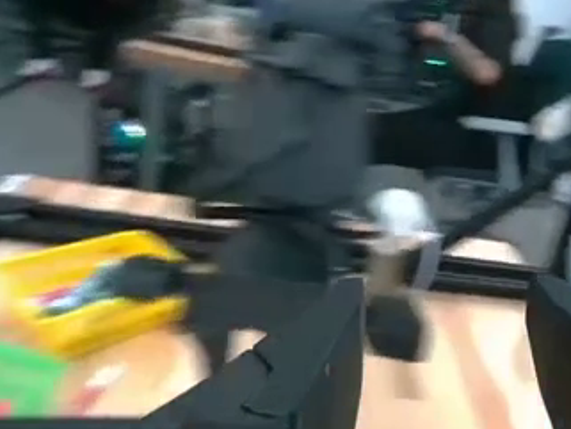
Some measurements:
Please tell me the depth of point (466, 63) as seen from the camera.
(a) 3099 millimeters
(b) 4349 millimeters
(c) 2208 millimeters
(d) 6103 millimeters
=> (c) 2208 millimeters
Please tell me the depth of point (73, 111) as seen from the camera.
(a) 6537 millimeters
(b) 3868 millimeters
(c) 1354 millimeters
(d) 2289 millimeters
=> (b) 3868 millimeters
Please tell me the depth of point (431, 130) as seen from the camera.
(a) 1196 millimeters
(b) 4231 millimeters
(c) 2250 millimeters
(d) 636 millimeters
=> (c) 2250 millimeters
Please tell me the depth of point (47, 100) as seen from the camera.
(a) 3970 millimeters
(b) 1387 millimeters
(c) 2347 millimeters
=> (a) 3970 millimeters
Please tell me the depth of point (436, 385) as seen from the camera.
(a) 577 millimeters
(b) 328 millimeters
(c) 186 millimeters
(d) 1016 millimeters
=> (a) 577 millimeters
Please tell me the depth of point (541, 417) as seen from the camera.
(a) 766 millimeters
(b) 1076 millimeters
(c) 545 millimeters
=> (c) 545 millimeters
